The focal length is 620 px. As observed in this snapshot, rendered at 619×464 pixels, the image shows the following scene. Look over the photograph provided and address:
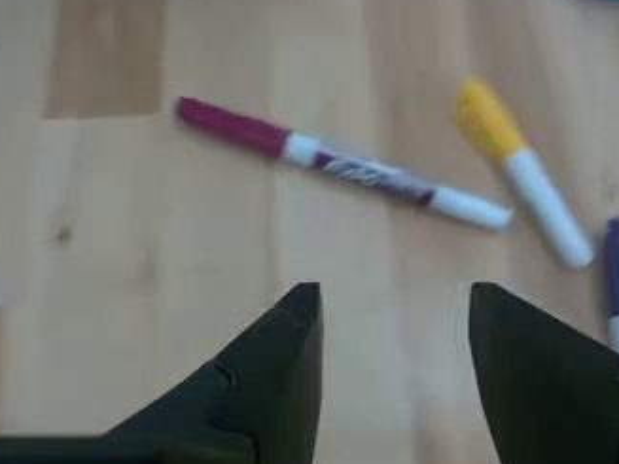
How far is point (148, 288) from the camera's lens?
0.740 ft

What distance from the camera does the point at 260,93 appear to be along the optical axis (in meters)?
0.25

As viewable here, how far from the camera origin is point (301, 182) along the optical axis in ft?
0.79

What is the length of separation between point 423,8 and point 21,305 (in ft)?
0.67

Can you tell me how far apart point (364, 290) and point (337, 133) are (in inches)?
2.59

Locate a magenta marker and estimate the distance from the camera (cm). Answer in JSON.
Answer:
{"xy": [336, 165], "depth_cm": 23.4}

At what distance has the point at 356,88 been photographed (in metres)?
0.26

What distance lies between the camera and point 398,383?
0.717 ft

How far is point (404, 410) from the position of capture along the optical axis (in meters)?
0.22

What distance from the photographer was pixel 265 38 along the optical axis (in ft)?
0.86

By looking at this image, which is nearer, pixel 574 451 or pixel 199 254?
pixel 574 451

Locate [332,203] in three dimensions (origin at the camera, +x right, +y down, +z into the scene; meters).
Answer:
(0.009, -0.011, 0.239)

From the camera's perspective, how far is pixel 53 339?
0.22 m

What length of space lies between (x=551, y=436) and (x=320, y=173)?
0.580 ft

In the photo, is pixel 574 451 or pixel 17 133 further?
pixel 17 133

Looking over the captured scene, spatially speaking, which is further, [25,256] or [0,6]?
[0,6]

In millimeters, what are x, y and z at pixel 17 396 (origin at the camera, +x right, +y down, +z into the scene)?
(-97, 55, 212)
